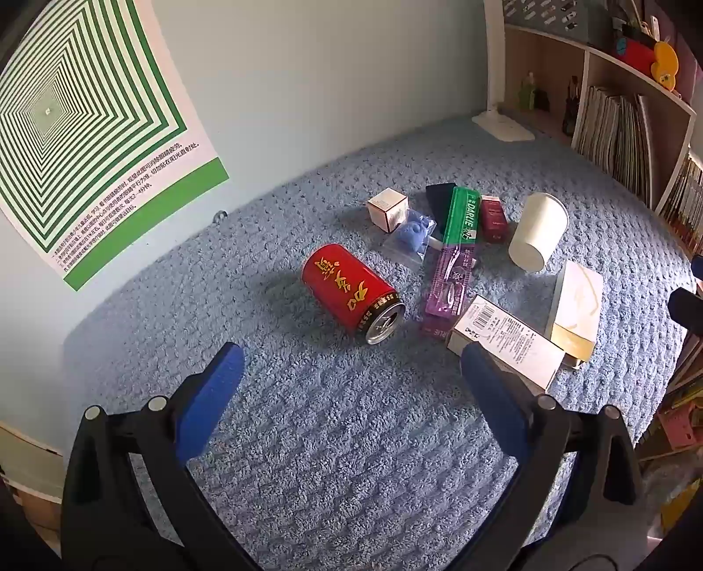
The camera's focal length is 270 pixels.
**Question:** I'm checking: the spot at pixel (396, 463) further than 40 centimetres from the camera? Yes or no?
**Answer:** no

**Question:** I'd like the distance from the camera to the spot at pixel (182, 180). Use centimeters. Answer in a sentence.
**Answer:** Measured from the camera, the spot at pixel (182, 180) is 41.5 centimetres away.

**Question:** Report the depth value at the spot at pixel (201, 279). Use centimeters. Answer in a sentence.
**Answer:** From the viewpoint of this photo, the spot at pixel (201, 279) is 40.9 centimetres away.

